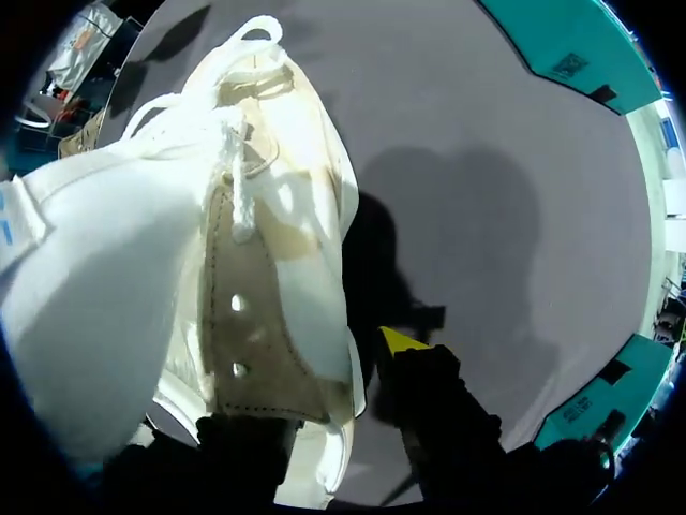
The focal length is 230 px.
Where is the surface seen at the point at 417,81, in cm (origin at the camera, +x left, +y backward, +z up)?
(-5.3, -13.4, 12.7)

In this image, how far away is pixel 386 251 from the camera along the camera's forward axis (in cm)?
14.3

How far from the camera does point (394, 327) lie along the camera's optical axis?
5.74 inches

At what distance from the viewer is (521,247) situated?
0.442 feet

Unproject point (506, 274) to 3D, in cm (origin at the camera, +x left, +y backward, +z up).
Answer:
(-11.7, -13.7, -2.0)

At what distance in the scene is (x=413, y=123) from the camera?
0.449 feet

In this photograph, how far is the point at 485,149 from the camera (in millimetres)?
134

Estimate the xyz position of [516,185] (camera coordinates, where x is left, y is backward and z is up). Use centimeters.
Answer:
(-12.7, -13.3, 4.7)

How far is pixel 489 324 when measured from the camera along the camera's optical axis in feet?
0.458

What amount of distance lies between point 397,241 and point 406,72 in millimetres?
133

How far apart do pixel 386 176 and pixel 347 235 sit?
0.150 feet

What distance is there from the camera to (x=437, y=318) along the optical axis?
0.469 ft

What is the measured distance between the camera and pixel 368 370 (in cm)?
14.9

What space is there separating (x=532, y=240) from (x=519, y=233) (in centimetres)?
1.6

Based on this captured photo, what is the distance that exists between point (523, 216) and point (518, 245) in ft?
0.075

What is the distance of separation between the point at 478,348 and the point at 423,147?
0.153 metres

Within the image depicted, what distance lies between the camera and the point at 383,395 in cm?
14.9

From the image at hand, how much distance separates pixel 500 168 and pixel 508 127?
0.140ft
